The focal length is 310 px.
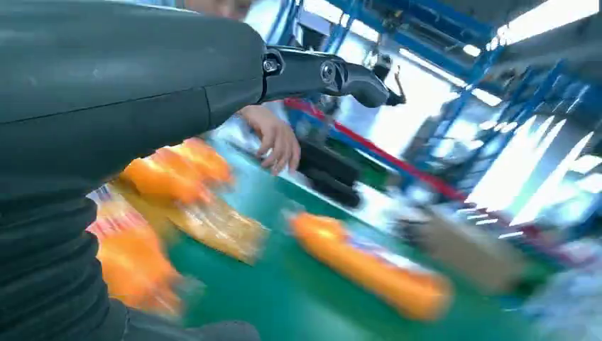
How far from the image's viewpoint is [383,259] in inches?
19.53
